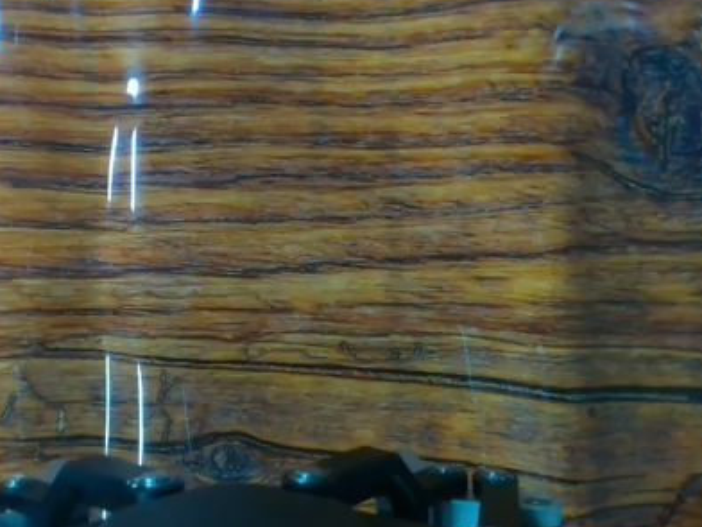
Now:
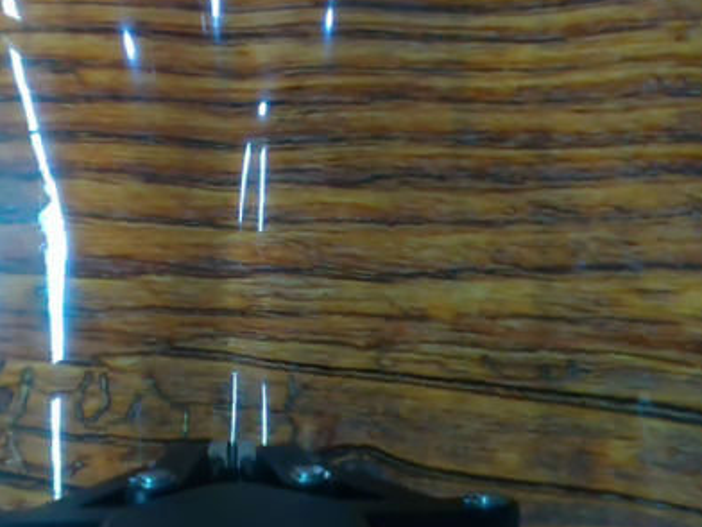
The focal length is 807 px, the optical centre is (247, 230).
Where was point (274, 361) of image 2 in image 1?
[147, 357]
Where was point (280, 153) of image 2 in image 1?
[147, 155]
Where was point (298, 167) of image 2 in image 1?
[165, 169]
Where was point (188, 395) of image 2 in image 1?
[64, 394]
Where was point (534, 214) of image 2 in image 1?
[385, 210]
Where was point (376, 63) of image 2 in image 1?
[237, 68]
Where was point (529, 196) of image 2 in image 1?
[379, 193]
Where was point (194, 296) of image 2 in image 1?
[66, 298]
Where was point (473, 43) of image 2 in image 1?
[327, 49]
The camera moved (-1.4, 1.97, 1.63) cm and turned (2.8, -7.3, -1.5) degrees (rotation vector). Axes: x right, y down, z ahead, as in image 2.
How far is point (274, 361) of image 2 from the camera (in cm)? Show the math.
Match in image 1: (147, 357)
Lens distortion: small
With the camera's turn undone = (147, 357) rotated by (-2.8, 7.3, 1.5) degrees = (246, 395)
Shift in y = 395 - 361 = 34 px
Pixels from centre = 395 - 230 = 165 px
Depth = (focal length × move down - pixels from centre × move ahead) / shift = (807 × 1.97 - 165 × 1.63) / 34 = (1589.79 - 268.95) / 34 = 1320.84 / 34 = 38.8 cm
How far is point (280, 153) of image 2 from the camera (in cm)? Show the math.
Match in image 1: (147, 155)
Lens distortion: small
With the camera's turn undone = (147, 155) rotated by (-2.8, 7.3, 1.5) degrees = (252, 194)
Shift in y = 194 - 153 = 41 px
Pixels from centre = 194 - 230 = -36 px
Depth = (focal length × move down - pixels from centre × move ahead) / shift = (807 × 1.97 - (-36) × 1.63) / 41 = (1589.79 - (-58.68)) / 41 = 1648.47 / 41 = 40.2 cm
